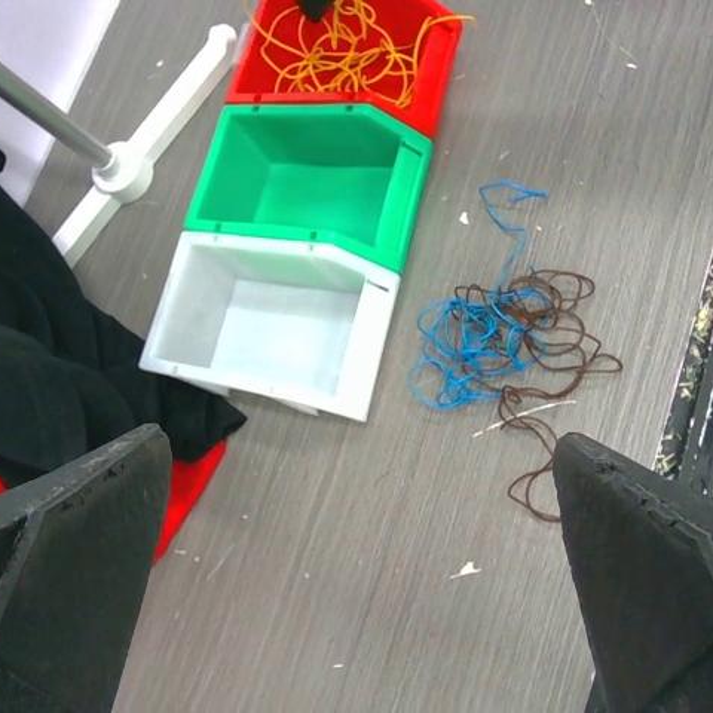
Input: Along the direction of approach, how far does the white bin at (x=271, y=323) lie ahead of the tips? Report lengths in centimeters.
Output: 31.1 cm
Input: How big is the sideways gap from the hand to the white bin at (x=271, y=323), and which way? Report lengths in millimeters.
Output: Left: 85 mm
